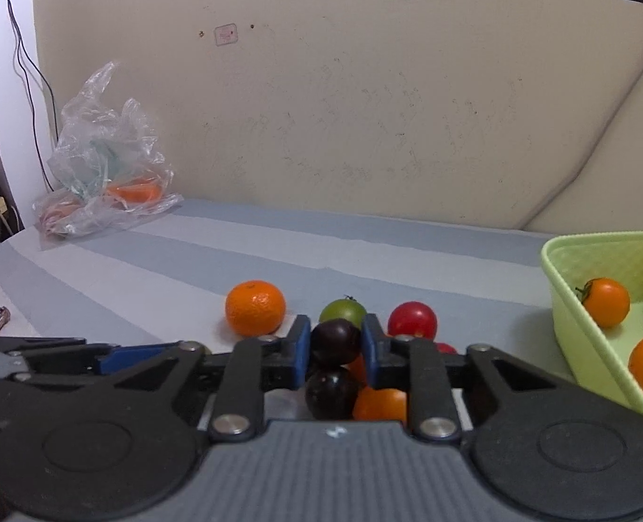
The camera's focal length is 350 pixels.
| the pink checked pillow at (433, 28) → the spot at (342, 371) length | not in this picture |
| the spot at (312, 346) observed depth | 14 cm |
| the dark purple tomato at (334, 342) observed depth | 14 cm |
